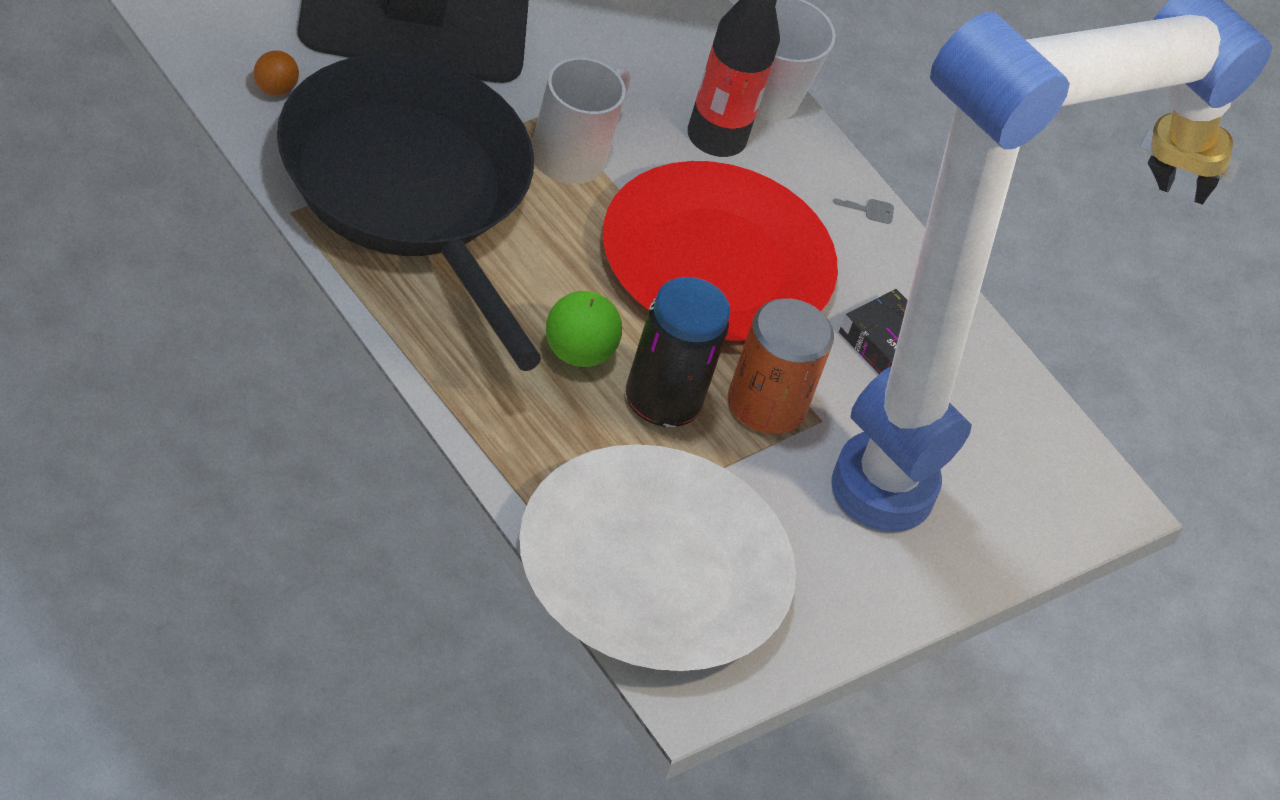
To fit around the can, the fingers should spread 0.07 m.
Width-wise, the mug at (x=578, y=119) comes in at 0.07 m.
The real-world length of the mug at (x=578, y=119) comes to approximately 0.12 m.
Physically, the can is about 0.13 m in length.
The real width of the plate at (x=657, y=557) is roughly 0.24 m.
Measured from the camera, the plate at (x=657, y=557) is 2.96 m away.
